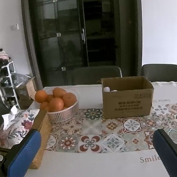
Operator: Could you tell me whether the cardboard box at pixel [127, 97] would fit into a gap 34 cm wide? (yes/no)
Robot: yes
